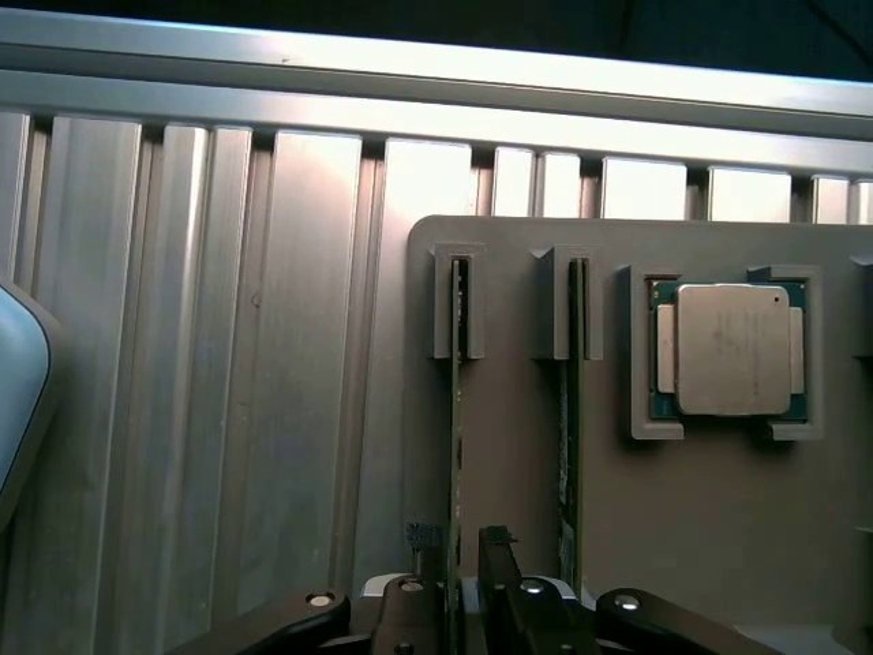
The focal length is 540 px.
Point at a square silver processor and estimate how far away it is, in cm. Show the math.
Position in the image: (731, 326)
Opposite edges: (733, 284), (733, 415)
Size in pixels = 415 - 284 = 131 px
True size ≈ 4.2 cm
Distance = focal length · true size / size in pixels = 540 · 4.2 / 131 = 17.3 cm
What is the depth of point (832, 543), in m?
0.186
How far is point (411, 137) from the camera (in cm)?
19.5
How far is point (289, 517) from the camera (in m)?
0.188
